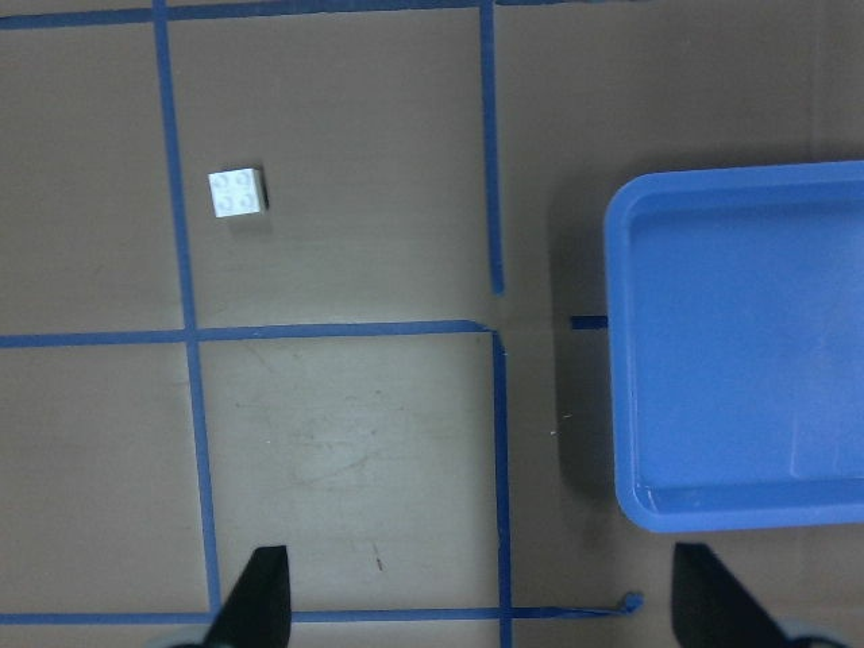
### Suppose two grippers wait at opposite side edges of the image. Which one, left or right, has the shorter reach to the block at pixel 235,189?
Left.

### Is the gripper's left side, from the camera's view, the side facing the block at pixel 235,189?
Yes.

